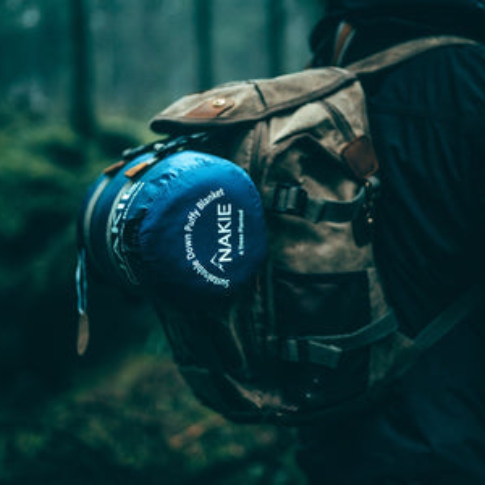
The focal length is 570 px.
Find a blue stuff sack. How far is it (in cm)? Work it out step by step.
Position in the image: (173, 225)
Opposite edges: (78, 227), (264, 225)
Span in the image = √((264 - 78)² + (227 - 225)²) = 186 px
Real span ≈ 22.1 cm
Depth = focal length · real span / span in the image = 570 · 22.1 / 186 = 67.7 cm
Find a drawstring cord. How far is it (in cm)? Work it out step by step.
Position in the image: (81, 303)
Opposite edges: (81, 248), (83, 354)
Span in the image = √((83 - 81)² + (354 - 248)²) = 106 px
Real span ≈ 16.3 cm
Depth = focal length · real span / span in the image = 570 · 16.3 / 106 = 87.7 cm
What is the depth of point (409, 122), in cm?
77.9
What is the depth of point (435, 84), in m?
0.77
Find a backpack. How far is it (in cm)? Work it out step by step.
Position in the image: (306, 257)
Opposite edges: (254, 83), (299, 422)
Span in the image = √((299 - 254)² + (422 - 83)²) = 342 px
Real span ≈ 46.4 cm
Depth = focal length · real span / span in the image = 570 · 46.4 / 342 = 77.3 cm
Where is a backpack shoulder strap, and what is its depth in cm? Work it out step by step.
Position in the image: (401, 54)
Opposite edges: (348, 70), (474, 41)
Span in the image = √((474 - 348)² + (70 - 41)²) = 129 px
Real span ≈ 18.5 cm
Depth = focal length · real span / span in the image = 570 · 18.5 / 129 = 81.7 cm
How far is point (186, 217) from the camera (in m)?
0.66
